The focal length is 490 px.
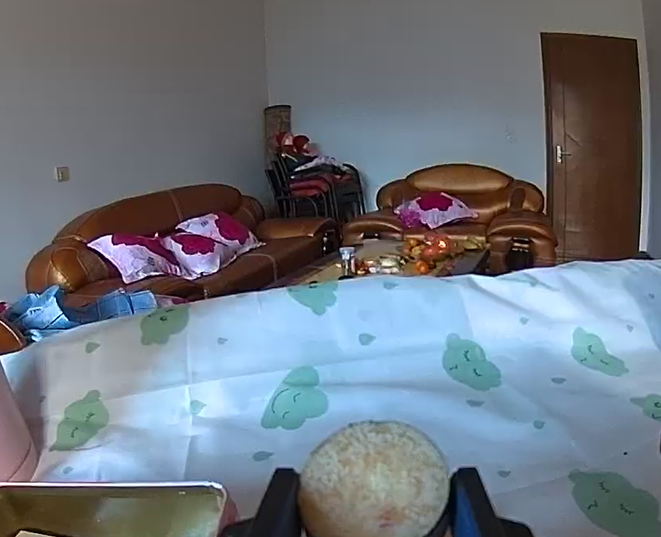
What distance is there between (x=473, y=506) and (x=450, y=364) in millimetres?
307

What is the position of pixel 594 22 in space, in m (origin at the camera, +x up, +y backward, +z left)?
(2.335, -3.526, -2.240)

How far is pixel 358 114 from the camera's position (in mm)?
4445

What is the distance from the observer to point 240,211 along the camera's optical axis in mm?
3705

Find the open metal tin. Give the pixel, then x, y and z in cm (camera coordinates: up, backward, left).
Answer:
(102, 501), at (-10.7, -20.0, 11.5)

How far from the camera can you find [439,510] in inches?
3.79

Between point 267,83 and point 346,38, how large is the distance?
916mm

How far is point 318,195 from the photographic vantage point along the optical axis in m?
4.116

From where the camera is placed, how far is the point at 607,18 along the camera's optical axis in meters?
3.471

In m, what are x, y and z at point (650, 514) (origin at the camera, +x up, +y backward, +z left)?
(-0.122, -0.190, -0.167)

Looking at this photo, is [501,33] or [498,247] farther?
[501,33]

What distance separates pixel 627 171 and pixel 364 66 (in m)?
2.568

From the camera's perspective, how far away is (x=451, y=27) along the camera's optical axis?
3989mm

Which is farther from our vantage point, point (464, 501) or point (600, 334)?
point (600, 334)

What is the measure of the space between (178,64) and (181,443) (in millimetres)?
3822

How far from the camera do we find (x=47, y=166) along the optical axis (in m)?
2.491

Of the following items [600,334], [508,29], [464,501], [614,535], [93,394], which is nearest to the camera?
[464,501]

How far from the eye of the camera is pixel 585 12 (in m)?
3.530
